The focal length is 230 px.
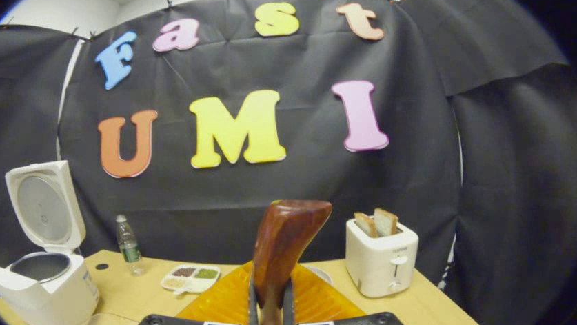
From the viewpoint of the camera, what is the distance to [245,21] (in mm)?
843

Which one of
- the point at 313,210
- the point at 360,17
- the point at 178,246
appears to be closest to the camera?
the point at 313,210

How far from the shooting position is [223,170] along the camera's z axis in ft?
2.560

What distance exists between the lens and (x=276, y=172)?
787 mm

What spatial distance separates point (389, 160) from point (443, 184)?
0.982 feet

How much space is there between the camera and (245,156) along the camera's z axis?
79.3cm

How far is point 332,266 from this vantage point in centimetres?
62.7

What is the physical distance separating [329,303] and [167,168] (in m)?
0.818

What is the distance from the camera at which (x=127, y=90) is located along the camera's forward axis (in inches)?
29.62

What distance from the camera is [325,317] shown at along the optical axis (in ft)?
0.242

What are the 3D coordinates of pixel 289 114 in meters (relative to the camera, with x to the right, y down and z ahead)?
(0.005, -0.204, 0.805)

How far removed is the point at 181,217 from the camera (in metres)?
0.741

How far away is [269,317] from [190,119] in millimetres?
823

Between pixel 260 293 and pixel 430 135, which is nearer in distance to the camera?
pixel 260 293

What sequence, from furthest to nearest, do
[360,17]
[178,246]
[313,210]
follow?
[360,17] > [178,246] > [313,210]

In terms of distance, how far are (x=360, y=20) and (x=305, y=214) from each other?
3.891 ft

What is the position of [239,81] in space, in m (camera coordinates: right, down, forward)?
(-0.188, -0.373, 0.817)

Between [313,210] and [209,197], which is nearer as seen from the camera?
[313,210]

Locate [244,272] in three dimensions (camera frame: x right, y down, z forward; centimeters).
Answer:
(-2.6, 7.7, 11.9)

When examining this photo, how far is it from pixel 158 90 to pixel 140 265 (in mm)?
769

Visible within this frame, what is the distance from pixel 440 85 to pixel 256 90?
0.840m

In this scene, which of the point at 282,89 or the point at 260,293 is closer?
the point at 260,293

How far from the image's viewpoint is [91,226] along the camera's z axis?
678mm
